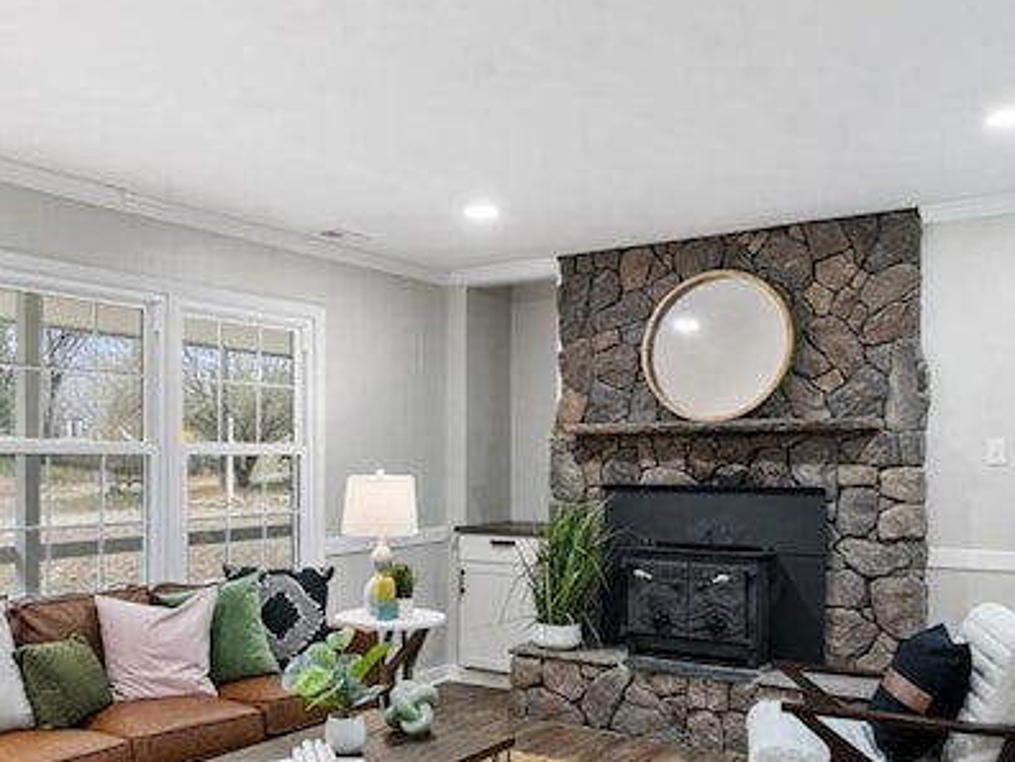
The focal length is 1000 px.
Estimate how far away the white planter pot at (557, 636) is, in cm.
530.9
